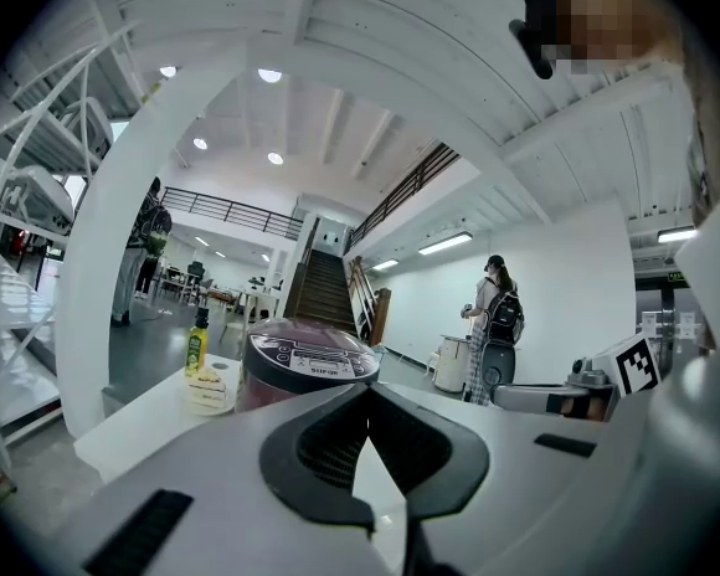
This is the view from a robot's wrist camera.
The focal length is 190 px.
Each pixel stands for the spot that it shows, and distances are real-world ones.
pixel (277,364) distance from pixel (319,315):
343 cm
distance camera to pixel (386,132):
485 cm
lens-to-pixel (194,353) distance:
42 cm
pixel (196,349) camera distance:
42 cm
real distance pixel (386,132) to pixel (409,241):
395 cm
